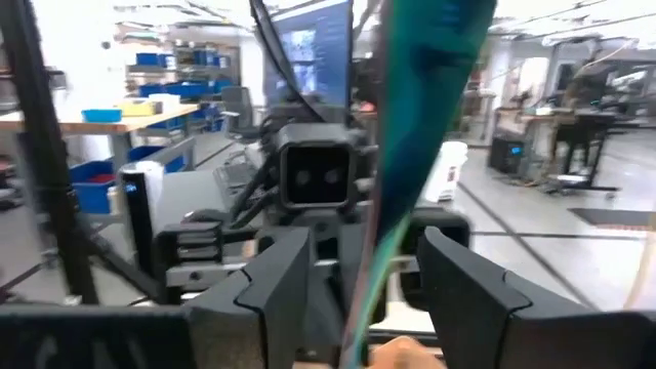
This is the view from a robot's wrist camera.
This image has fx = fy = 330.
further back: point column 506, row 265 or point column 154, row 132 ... point column 154, row 132
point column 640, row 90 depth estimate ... 4.00 m
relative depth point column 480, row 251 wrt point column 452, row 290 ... 2.47 m
